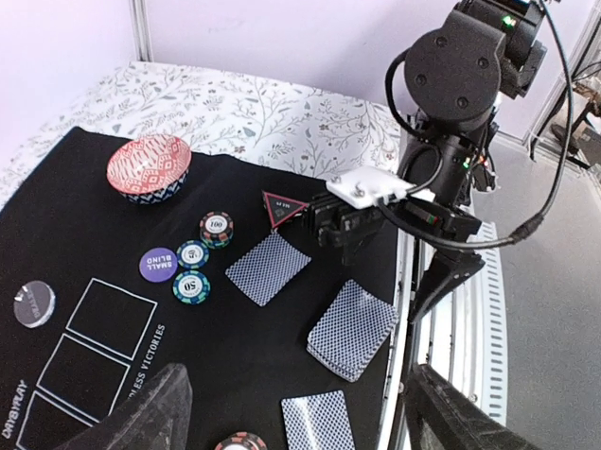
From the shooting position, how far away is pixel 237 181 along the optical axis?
452 mm

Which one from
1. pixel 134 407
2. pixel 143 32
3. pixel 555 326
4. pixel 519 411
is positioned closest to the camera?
pixel 134 407

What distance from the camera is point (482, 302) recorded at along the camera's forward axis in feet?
1.21

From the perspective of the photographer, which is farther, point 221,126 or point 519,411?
point 221,126

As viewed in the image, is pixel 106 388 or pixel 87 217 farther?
pixel 87 217

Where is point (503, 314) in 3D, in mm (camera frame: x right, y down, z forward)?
(268, 119, 359)

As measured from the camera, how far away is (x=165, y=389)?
0.07 m

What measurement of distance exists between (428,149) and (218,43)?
26.40 inches

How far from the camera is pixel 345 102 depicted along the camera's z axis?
631 mm

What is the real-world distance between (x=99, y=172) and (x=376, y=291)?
43.8 cm

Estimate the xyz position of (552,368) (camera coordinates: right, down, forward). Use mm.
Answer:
(336, 192, 311)

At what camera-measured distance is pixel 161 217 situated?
0.40m

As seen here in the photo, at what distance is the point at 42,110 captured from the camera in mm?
490

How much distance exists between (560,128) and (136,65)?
3.498ft

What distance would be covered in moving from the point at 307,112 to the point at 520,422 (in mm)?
601

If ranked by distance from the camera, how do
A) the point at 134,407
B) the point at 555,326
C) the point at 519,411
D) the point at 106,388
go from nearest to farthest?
the point at 134,407
the point at 106,388
the point at 519,411
the point at 555,326

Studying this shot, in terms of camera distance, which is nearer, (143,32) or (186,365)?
(186,365)

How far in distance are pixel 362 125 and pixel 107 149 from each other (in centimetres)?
46.4

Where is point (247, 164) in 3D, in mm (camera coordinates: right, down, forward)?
(-79, -90, 474)

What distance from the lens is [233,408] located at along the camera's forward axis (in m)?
0.27

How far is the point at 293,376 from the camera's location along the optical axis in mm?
296

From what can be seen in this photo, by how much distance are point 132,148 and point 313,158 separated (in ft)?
0.91

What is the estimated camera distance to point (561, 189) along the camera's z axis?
55.8 cm
